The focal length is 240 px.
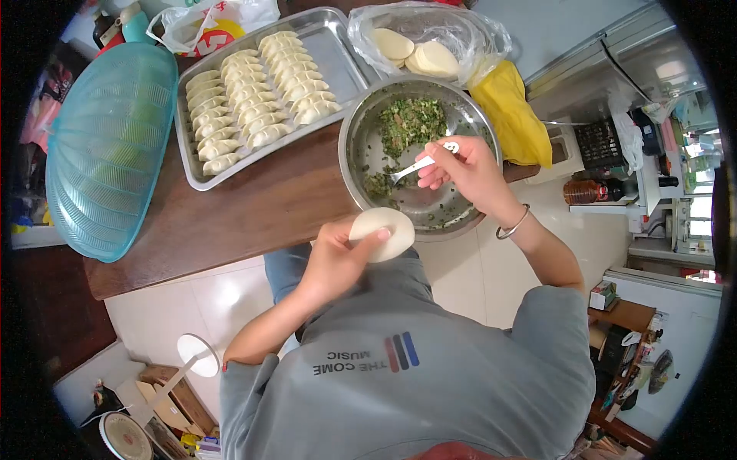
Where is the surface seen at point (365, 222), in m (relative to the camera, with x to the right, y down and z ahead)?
(-0.007, 0.002, 0.259)

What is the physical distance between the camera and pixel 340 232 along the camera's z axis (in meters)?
0.258

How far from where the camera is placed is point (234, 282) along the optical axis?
106.4 cm

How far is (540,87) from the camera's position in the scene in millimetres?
340

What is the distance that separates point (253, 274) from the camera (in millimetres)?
1121

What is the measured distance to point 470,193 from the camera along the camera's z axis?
25.0cm

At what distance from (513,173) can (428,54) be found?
27.2 cm

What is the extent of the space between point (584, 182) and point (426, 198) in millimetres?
1432

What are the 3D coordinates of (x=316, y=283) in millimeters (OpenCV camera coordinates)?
(-62, 71, 255)

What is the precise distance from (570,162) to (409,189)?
103.4 cm

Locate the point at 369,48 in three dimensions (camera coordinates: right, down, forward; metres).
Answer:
(-0.004, -0.254, 0.280)

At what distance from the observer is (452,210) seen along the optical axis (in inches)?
14.19

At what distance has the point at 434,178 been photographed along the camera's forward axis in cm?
28.3

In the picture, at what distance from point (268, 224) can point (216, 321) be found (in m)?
1.138

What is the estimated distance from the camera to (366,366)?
21.0 cm

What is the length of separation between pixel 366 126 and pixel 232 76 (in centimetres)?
25.2

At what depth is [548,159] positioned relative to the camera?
1.163 ft

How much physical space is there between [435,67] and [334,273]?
0.366 meters
